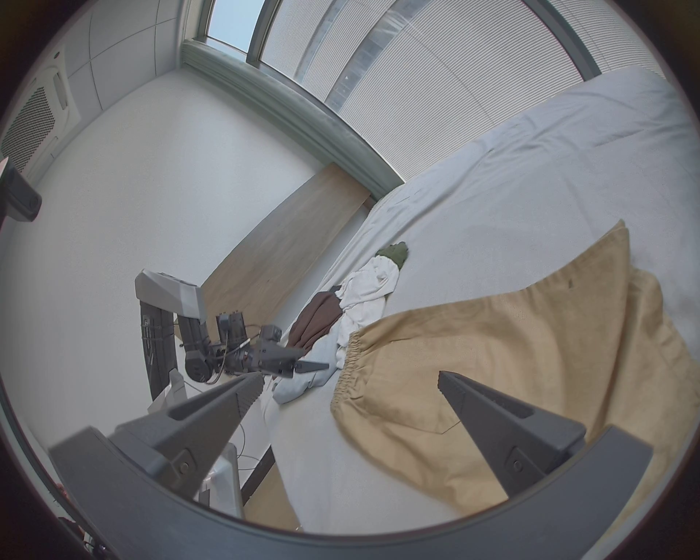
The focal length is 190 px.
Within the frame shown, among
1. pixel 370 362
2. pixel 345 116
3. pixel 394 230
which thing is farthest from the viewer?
pixel 345 116

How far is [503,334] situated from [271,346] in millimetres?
331

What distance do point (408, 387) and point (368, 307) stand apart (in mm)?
237

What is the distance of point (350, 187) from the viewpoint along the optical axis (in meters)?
1.307

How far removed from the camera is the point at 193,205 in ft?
2.829

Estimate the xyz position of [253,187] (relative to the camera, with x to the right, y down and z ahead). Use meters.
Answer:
(-0.608, -0.595, 1.060)

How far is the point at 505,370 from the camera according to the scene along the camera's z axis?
14.7 centimetres

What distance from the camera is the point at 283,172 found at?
1175 mm

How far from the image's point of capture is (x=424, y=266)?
405 mm

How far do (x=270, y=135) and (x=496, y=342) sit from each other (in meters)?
1.707

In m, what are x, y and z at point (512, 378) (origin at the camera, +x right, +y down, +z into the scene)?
(0.162, 0.097, 0.137)

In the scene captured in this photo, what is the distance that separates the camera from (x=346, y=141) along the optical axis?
108.6 cm

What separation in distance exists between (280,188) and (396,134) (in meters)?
0.848

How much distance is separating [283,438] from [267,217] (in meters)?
1.047

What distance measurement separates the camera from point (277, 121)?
1131mm

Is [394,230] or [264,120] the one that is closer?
[394,230]

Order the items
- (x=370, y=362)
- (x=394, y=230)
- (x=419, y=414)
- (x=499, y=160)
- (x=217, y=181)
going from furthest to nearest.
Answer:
(x=217, y=181)
(x=394, y=230)
(x=499, y=160)
(x=370, y=362)
(x=419, y=414)

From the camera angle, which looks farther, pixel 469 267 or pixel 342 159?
pixel 342 159

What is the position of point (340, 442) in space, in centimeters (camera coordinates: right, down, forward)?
(-1.3, 26.2, 24.9)

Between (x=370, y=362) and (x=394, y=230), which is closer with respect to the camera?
(x=370, y=362)

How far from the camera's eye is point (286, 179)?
118.1 cm

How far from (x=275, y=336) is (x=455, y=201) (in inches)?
22.48

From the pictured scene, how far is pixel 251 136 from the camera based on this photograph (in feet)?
3.528
